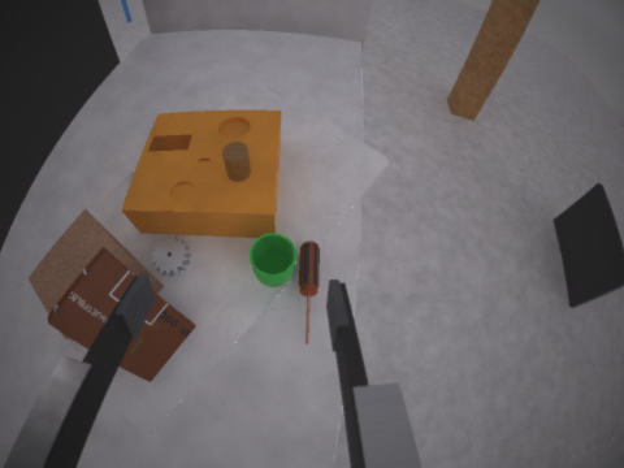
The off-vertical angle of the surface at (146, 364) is 30 deg.
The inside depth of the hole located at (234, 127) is 0.4 in.
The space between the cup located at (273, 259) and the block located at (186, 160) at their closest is 0.5 in.
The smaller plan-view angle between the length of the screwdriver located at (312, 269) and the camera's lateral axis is 89 deg.
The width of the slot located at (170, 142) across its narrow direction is 1.1 in.
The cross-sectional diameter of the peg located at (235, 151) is 1.1 in.
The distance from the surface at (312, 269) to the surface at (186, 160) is 7.7 in.
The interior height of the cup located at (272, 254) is 1.6 in.
